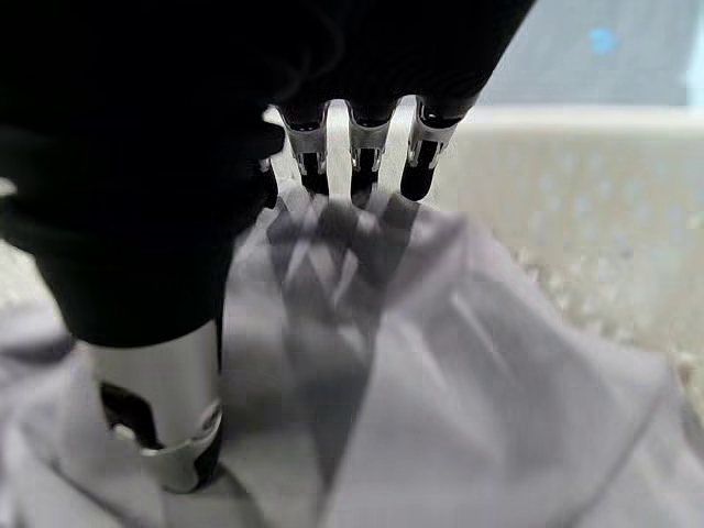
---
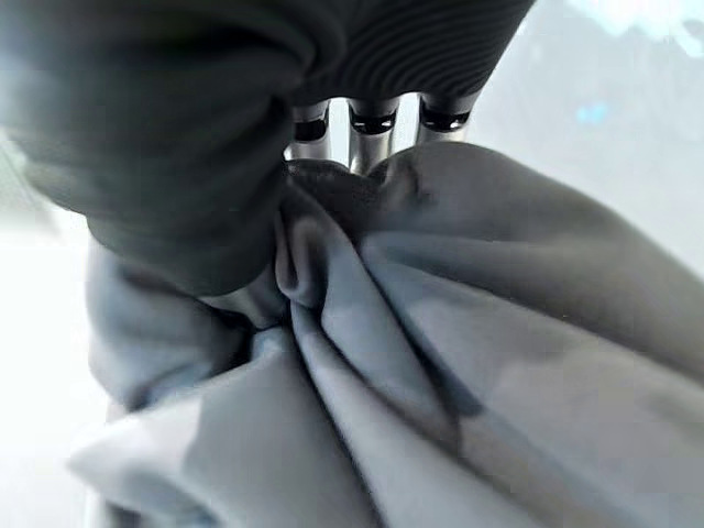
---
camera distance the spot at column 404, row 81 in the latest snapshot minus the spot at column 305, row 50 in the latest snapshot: 2 centimeters
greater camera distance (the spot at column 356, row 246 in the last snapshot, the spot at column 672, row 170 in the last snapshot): The spot at column 672, row 170 in the last snapshot
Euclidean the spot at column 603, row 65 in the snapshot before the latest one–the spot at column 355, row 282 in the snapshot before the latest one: 43 centimeters
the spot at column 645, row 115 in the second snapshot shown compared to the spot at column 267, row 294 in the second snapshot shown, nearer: The spot at column 267, row 294 in the second snapshot shown
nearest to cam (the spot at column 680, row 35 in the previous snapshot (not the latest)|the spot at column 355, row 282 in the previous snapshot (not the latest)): The spot at column 355, row 282 in the previous snapshot (not the latest)
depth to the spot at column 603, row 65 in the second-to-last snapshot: 36 centimeters
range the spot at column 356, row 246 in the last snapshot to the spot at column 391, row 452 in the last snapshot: 4 centimeters
